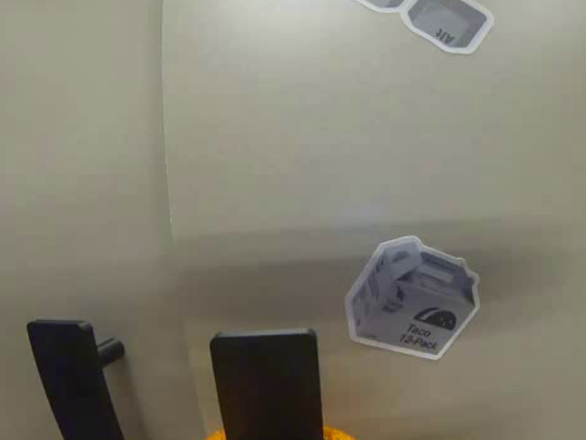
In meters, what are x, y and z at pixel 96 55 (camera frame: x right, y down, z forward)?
(-0.087, -0.086, 0.153)

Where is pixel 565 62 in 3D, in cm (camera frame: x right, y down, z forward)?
(10.9, -7.4, 12.4)

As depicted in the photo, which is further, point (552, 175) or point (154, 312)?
point (154, 312)

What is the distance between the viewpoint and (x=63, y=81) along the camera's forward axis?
0.507 ft

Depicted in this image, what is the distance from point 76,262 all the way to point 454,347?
0.509 feet

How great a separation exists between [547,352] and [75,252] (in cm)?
19.7

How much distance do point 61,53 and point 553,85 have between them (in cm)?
21.3

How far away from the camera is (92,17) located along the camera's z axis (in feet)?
0.503

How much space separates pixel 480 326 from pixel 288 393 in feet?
0.245

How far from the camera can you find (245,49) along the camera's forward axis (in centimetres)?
14.0

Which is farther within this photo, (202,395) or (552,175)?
(202,395)

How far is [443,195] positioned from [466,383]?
0.079m

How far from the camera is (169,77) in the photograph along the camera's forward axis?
14.5 centimetres

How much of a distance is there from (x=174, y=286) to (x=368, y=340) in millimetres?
76

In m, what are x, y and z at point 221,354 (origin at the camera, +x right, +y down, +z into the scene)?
(-0.019, 0.041, 0.103)

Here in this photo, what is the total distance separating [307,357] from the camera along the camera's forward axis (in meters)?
0.103

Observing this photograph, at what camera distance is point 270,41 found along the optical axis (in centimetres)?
13.9

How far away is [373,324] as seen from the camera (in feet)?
0.443

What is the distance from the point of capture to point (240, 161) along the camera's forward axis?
5.51 inches

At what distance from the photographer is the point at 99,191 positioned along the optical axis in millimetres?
152
